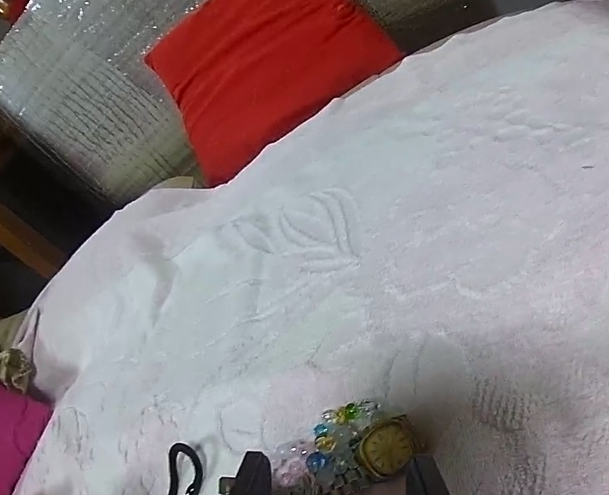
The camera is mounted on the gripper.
Euclidean the spot at pixel (602, 440)–the watch near (386, 450): 3.5 in
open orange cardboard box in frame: NO
